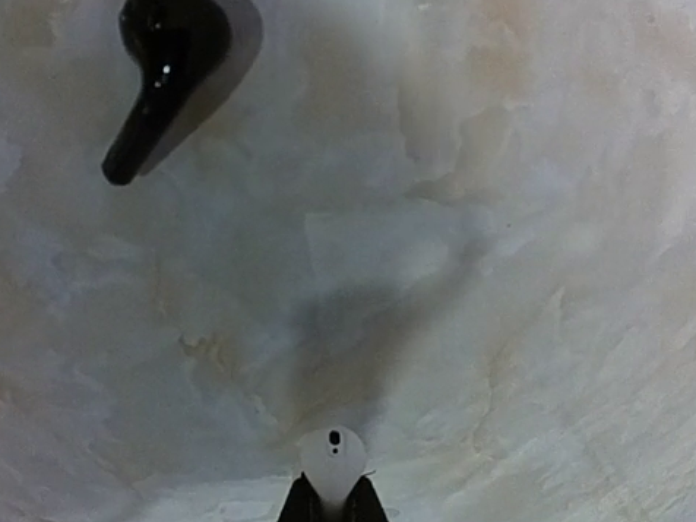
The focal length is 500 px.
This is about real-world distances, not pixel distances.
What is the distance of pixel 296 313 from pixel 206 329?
0.75 inches

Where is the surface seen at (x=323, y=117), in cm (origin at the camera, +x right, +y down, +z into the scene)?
(-0.4, -2.4, 8.0)

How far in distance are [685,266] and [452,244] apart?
0.086m

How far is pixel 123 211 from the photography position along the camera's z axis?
0.081 metres

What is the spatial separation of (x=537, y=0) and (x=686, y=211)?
0.079 m

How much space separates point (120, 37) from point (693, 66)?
0.118m

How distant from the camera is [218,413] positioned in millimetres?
116

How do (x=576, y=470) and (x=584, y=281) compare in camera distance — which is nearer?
(x=584, y=281)

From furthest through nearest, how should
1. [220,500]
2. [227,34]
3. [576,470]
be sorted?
[576,470], [220,500], [227,34]

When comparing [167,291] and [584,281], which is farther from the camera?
[584,281]

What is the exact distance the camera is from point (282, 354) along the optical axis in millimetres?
109

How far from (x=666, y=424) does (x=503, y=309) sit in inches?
5.97

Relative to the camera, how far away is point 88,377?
0.331ft

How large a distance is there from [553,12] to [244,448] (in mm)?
125

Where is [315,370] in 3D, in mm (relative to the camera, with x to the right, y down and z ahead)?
(-8, 25, 114)

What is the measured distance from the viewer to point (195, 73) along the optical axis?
0.062 m

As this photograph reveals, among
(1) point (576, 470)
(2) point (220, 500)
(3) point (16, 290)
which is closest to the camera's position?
(3) point (16, 290)

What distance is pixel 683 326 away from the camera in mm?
148

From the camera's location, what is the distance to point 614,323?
0.439ft

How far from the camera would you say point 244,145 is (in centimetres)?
8.0

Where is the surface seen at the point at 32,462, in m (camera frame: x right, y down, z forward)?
(-0.089, 0.059, 0.115)

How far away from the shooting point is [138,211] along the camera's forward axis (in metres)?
0.082
